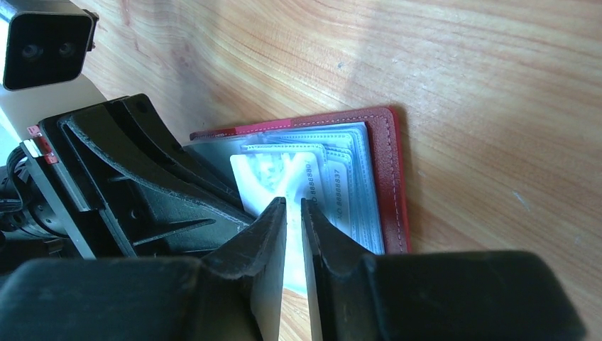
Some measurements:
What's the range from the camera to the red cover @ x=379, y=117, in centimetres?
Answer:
12.4 cm
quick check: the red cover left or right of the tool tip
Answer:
Right
